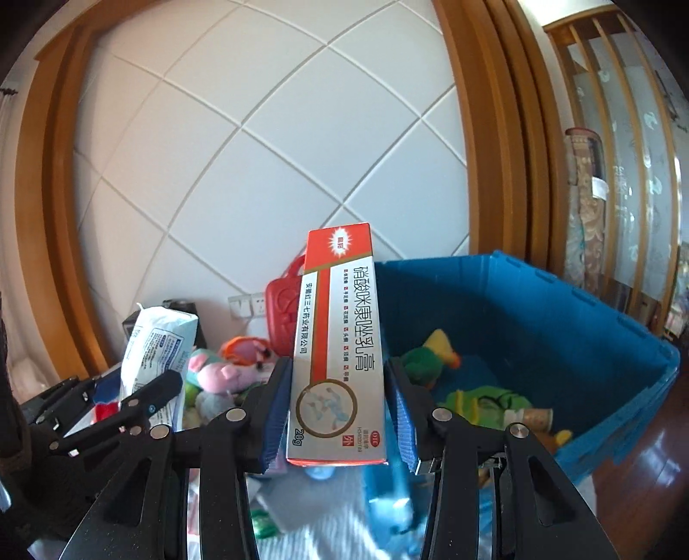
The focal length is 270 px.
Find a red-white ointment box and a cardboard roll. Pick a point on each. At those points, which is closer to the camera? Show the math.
Red-white ointment box: at (338, 358), depth ≈ 11.5 cm
Cardboard roll: at (532, 418), depth ≈ 34.3 cm
Comparison: 11.5 < 34.3
Closer: red-white ointment box
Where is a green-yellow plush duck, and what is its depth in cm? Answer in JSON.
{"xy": [426, 356], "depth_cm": 56.5}
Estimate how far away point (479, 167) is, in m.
0.68
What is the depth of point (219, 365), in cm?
50.7
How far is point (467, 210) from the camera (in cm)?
83.6
